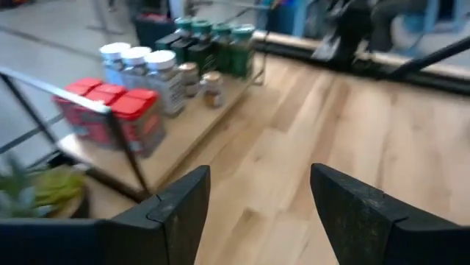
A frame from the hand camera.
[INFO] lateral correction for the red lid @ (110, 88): left
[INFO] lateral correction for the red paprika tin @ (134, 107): left
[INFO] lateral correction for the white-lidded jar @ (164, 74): left
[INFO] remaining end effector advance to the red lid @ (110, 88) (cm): 25.7
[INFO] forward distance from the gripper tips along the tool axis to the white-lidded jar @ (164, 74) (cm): 29.8
